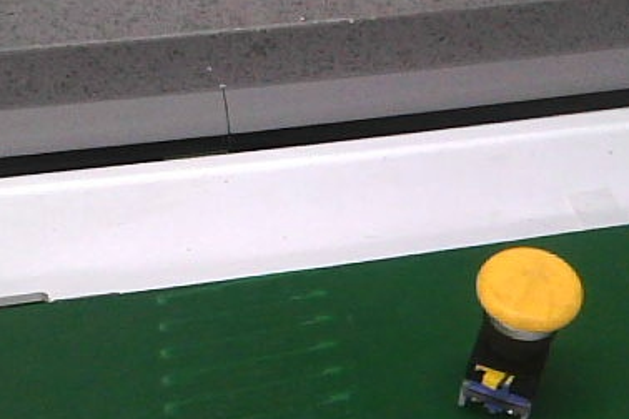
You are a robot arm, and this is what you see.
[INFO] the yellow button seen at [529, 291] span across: 39mm.
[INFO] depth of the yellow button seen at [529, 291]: 309mm.
